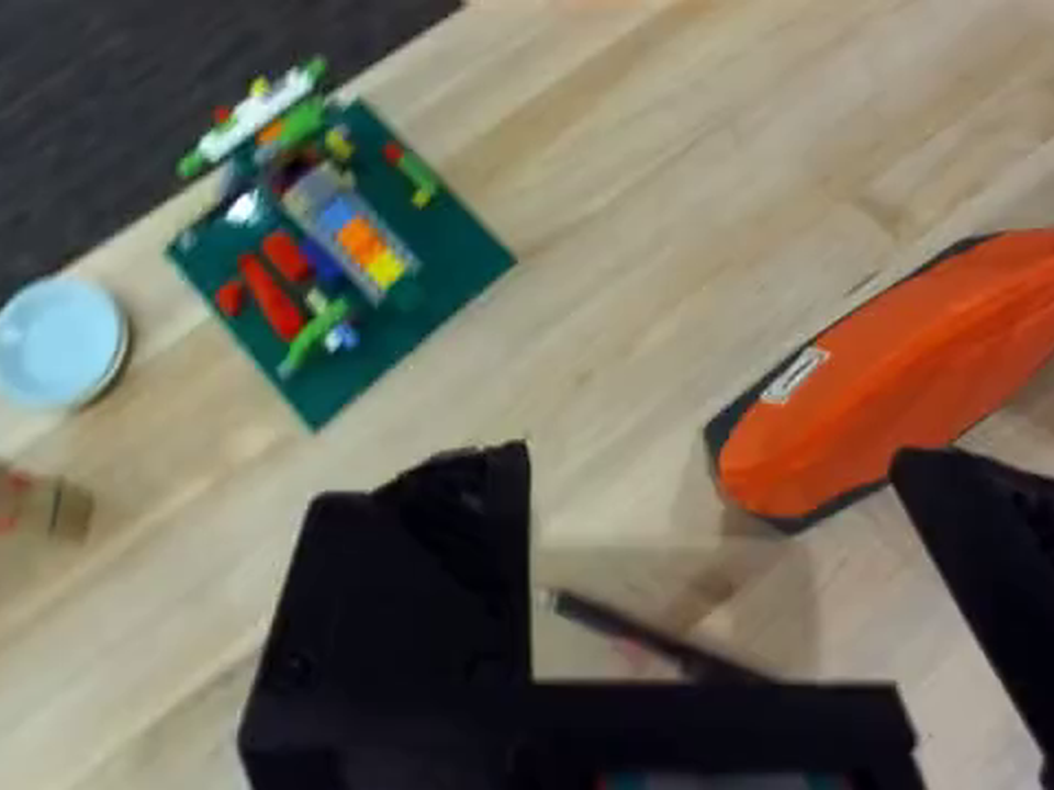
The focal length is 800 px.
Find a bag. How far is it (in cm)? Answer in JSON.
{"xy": [923, 360], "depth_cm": 36.4}
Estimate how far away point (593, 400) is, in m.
0.469
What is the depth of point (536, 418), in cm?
46.8
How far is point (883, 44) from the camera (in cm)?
52.1
